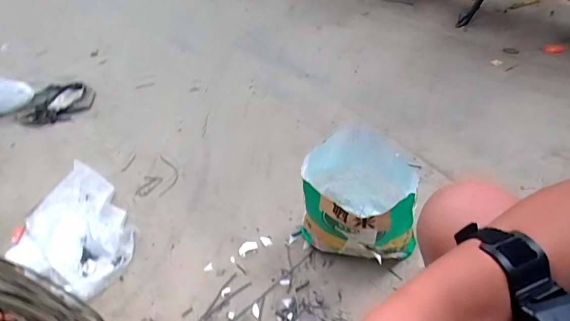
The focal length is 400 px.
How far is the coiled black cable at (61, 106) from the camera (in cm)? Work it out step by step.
Opposite edges: (16, 115), (96, 93)
Actual size: about 34.9 cm
Size in the image = sqrt((96 - 16)^2 + (115 - 93)^2) = 83 px
Distance = focal length * actual size / size in the image = 400 * 34.9 / 83 = 168.2 cm
